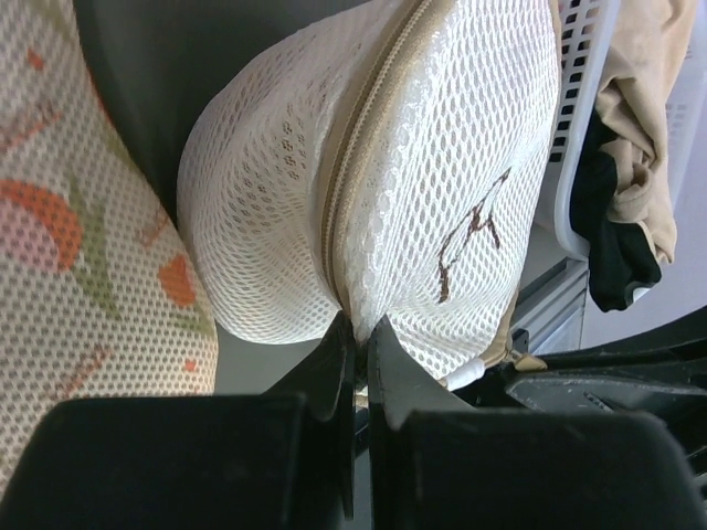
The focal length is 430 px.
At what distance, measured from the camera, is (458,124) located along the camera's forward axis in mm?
117

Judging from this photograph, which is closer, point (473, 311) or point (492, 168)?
point (492, 168)

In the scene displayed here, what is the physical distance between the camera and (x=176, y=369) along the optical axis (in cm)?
17.3

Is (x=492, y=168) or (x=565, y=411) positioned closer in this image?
(x=565, y=411)

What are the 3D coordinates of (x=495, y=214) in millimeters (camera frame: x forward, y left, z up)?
(148, -47, 18)

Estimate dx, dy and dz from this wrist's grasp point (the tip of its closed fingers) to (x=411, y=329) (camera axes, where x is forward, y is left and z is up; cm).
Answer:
(0.1, -1.7, -0.3)

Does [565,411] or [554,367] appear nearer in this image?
[565,411]

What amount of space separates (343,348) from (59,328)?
0.10 m

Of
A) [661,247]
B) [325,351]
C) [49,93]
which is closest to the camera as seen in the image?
[325,351]

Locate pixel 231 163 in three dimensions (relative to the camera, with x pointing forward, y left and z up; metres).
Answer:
(0.146, 0.043, 0.034)

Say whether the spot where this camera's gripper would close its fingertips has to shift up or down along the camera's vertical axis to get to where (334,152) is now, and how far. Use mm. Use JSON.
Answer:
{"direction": "up", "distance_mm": 48}

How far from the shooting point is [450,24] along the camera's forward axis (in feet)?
0.34

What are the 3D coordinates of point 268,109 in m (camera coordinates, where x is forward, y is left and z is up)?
(0.133, 0.028, 0.048)

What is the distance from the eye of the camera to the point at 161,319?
0.16 meters

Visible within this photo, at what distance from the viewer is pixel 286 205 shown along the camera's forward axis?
0.468 ft

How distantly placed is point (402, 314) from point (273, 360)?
0.14 m

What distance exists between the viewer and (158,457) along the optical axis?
3.2 centimetres

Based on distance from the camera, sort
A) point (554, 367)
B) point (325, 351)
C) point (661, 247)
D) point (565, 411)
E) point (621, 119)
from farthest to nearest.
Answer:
1. point (661, 247)
2. point (621, 119)
3. point (554, 367)
4. point (325, 351)
5. point (565, 411)

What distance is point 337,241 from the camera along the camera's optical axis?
0.378ft

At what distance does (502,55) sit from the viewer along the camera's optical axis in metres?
0.12

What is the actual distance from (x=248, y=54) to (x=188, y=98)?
0.04 m

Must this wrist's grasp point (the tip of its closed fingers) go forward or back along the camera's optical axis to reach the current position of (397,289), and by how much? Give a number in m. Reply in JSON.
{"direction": "back", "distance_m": 0.019}

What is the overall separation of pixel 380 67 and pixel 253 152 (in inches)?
2.06

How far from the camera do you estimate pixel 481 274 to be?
0.16 meters

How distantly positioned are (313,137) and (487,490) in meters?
0.10

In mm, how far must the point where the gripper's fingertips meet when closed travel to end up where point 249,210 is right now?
55

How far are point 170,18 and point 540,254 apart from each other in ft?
1.53
